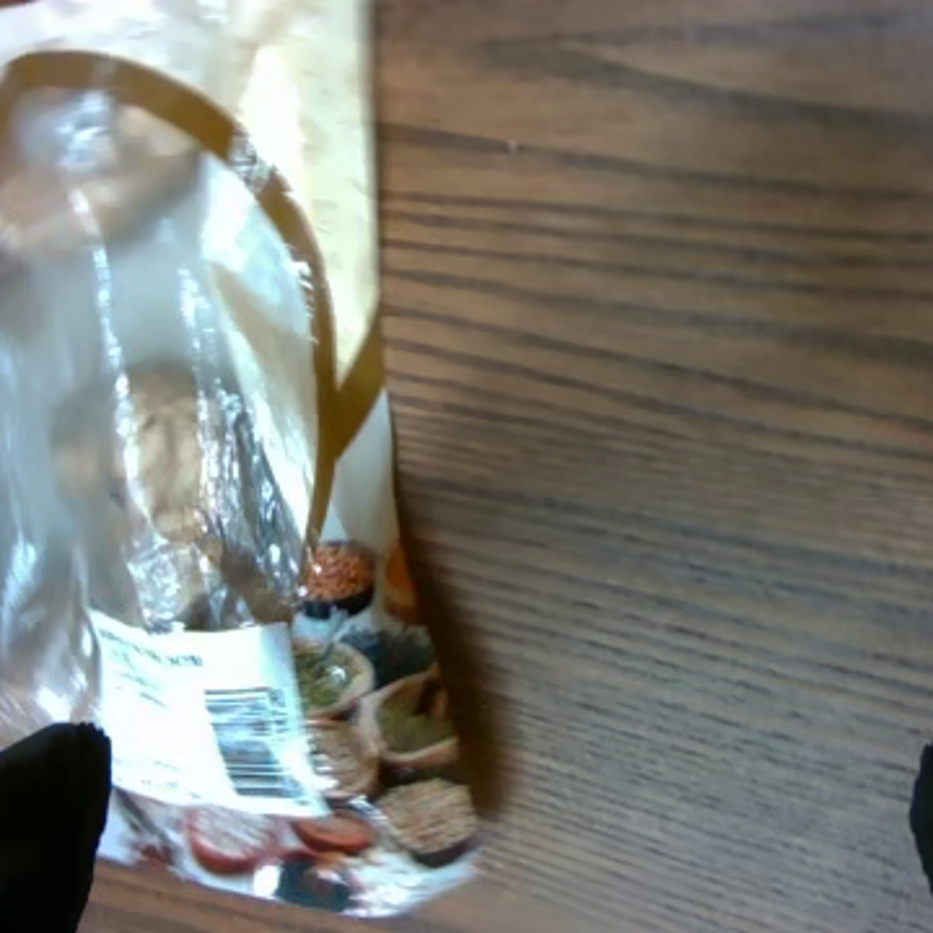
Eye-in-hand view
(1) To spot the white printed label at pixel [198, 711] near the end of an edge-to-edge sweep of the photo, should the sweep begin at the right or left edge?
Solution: right
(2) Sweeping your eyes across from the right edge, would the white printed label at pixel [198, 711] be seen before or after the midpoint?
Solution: after
